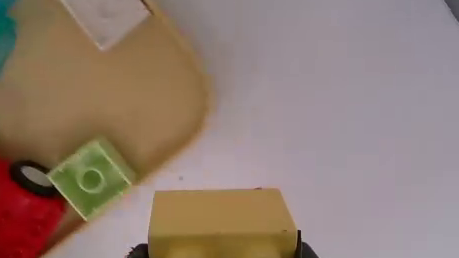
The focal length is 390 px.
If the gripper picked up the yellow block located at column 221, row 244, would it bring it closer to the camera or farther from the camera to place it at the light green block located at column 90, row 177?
farther

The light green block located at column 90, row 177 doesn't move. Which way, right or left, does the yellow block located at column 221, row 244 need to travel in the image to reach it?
left

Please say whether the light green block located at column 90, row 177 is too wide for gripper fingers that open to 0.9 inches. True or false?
true

